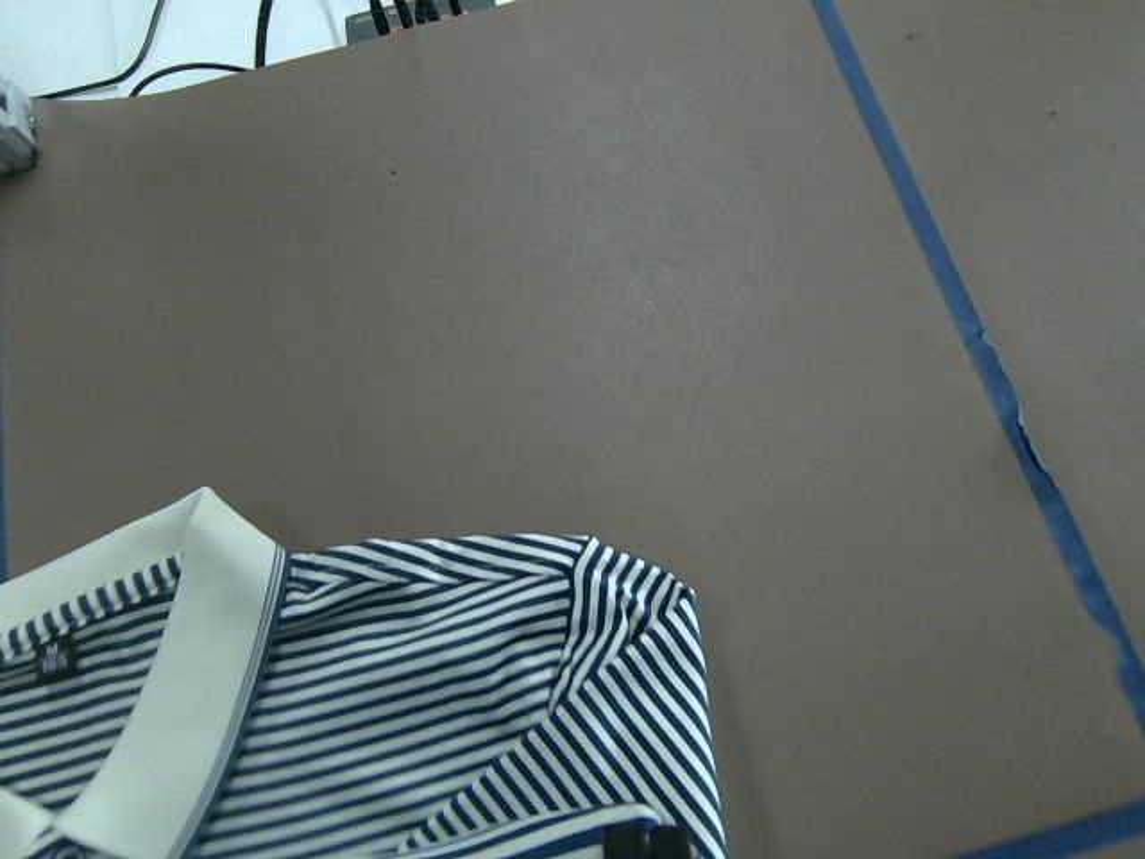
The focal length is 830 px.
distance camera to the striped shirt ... 297 mm
